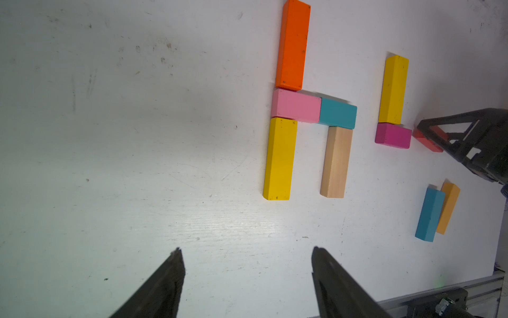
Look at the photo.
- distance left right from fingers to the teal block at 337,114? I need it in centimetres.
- 10.9 centimetres to the right to line up with the teal block at 337,114.
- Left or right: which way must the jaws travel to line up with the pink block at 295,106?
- The answer is right.
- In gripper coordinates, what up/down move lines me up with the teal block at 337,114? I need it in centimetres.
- The up/down offset of the teal block at 337,114 from the tool axis, in the gripper frame, is 3.1 centimetres up.
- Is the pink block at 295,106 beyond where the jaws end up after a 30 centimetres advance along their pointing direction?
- no
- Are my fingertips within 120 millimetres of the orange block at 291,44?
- no
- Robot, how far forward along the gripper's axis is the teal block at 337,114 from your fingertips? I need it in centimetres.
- 16.1 centimetres in the pointing direction.
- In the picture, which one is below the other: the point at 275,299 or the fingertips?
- In the picture, the point at 275,299 is below the fingertips.
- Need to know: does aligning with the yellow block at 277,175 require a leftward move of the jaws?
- no
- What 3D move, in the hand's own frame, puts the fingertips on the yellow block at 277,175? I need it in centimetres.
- The TCP reaches the yellow block at 277,175 after a tool-frame translation of 3.0 centimetres to the right, 2.3 centimetres down and 11.3 centimetres forward.
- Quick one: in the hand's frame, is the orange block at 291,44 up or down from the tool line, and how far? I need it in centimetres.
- The TCP, moving up or down in the end effector's frame to center on the orange block at 291,44, needs to go 10.3 centimetres up.
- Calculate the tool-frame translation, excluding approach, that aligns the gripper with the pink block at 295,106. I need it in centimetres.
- Aligning the claw with the pink block at 295,106 in the gripper's frame takes 5.0 centimetres to the right and 4.4 centimetres up.
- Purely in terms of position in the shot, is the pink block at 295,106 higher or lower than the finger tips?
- In the shot, the pink block at 295,106 appears higher than the finger tips.
